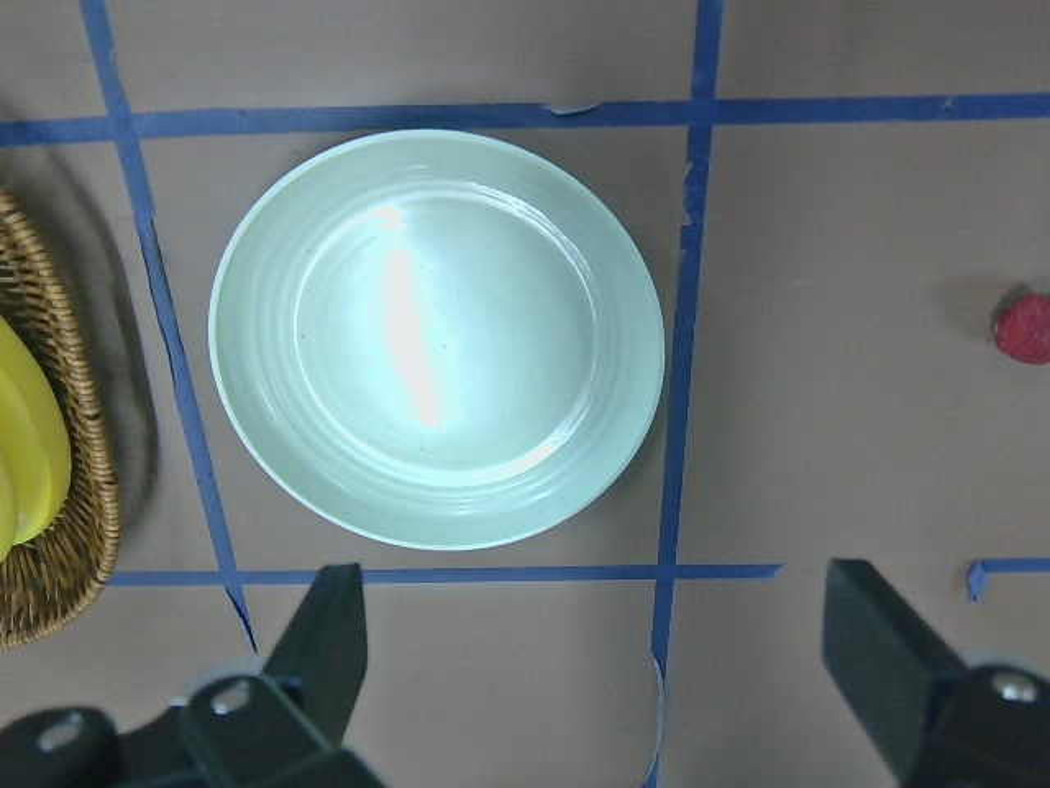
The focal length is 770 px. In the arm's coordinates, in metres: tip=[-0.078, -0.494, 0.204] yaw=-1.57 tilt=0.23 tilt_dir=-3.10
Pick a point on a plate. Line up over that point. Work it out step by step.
Plate: at (435, 324)
Spot straight below the gripper: (567, 291)
Error right in the image ≈ -0.060 m
Error up in the image ≈ -0.014 m
Image right, in the arm's axes = (cos(yaw), sin(yaw)) = (cos(-1.57), sin(-1.57)) = (0.001, -1.000)
Image up, in the arm's axes = (-sin(yaw), cos(yaw)) = (1.000, 0.001)
Move = error right × image right + error up × image up = -0.060 × (0.001, -1.000) + (-0.014) × (1.000, 0.001) = (-0.014, 0.060) m
New position = tip + move = (-0.078, -0.494) + (-0.014, 0.060) = (-0.092, -0.434) m
Length of the move = √((-0.014)² + 0.060²) = 0.062 m
Already lined up (within 0.02 m)? 0.062 ≥ 0.02, so no
